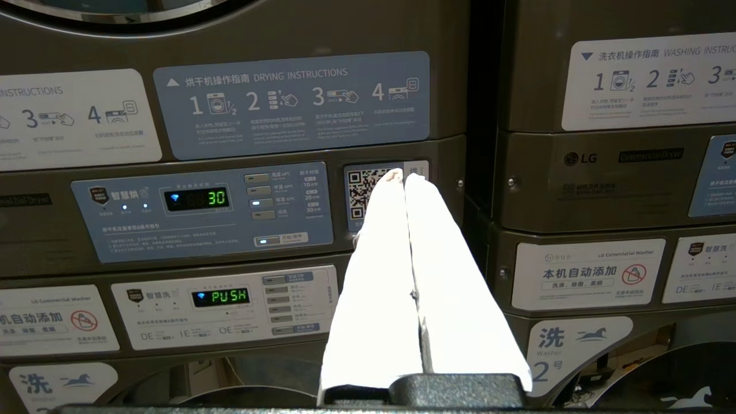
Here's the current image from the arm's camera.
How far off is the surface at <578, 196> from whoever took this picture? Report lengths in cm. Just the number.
46.9
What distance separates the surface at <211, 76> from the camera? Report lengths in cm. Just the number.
39.2
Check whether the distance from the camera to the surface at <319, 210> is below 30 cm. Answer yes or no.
no
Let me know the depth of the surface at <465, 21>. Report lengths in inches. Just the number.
16.3
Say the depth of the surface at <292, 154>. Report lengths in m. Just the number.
0.426
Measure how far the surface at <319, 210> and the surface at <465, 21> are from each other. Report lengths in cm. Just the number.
26.6
